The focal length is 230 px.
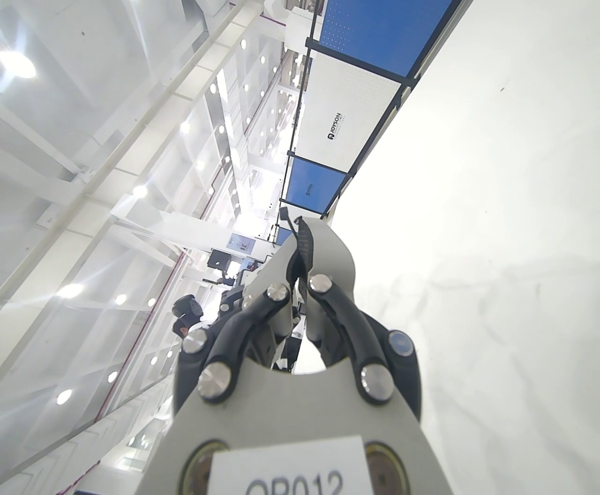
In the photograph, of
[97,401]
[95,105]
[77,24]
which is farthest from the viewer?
[97,401]

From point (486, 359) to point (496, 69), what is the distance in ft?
0.83

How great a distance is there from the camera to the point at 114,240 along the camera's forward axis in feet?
14.85

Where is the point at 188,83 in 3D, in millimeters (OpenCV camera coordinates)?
(-2682, -3586, 4857)

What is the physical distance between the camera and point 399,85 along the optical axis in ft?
6.70

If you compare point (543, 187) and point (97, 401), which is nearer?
point (543, 187)

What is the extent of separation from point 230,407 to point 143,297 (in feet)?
24.34

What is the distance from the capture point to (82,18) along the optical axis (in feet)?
10.48

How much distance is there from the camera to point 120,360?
554.9cm

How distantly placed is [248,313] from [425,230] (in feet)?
0.70

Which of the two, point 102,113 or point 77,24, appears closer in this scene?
point 77,24

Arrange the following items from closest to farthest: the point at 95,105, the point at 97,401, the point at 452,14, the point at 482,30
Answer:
the point at 482,30
the point at 452,14
the point at 95,105
the point at 97,401

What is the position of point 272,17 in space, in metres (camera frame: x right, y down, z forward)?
(-0.915, -6.436, 6.105)

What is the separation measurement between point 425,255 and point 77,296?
19.887ft

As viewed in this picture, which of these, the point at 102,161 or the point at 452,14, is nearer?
the point at 452,14

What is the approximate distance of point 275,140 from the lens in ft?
22.09

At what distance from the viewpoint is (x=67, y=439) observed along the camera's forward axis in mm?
4483

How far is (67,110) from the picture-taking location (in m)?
3.45

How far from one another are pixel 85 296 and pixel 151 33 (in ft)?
18.22

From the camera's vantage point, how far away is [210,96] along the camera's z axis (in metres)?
5.54

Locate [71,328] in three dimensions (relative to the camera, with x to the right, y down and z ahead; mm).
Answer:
(-4604, 1815, 4089)

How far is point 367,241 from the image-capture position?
0.37 metres

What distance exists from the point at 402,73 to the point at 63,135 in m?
5.27
